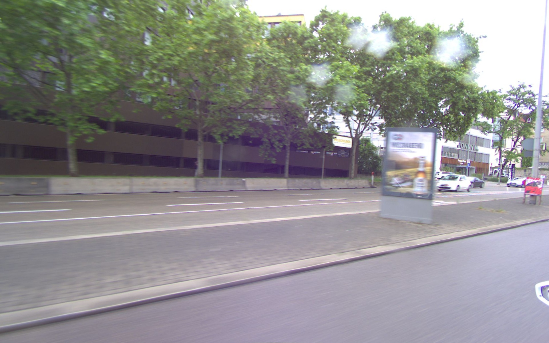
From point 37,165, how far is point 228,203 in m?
19.3

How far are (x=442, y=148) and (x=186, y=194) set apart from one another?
5673cm

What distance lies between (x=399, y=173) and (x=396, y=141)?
0.89m

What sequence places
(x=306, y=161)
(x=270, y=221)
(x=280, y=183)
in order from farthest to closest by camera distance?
(x=306, y=161)
(x=280, y=183)
(x=270, y=221)

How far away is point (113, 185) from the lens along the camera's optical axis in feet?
49.1

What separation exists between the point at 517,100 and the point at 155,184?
6353 centimetres

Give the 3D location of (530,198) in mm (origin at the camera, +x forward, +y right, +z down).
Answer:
(14155, 12771, 1216)

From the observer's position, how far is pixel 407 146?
26.9ft

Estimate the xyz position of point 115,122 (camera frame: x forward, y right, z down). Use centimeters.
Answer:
(2846, -1625, -493)

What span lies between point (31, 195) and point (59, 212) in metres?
5.85

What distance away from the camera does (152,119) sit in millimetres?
24896

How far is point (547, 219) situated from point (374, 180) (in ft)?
65.9

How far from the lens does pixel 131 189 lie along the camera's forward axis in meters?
15.3

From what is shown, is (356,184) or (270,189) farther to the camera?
(356,184)

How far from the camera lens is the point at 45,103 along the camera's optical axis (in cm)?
1753

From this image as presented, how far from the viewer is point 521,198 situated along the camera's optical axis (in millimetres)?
14661

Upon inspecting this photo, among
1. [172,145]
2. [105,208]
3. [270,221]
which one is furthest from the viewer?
[172,145]

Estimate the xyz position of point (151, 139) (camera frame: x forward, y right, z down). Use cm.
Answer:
(2493, -1106, -290)

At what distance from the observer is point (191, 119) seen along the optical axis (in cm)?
2227

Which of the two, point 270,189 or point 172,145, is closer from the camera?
point 270,189

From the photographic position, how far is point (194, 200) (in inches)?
460

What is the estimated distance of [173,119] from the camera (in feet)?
84.5
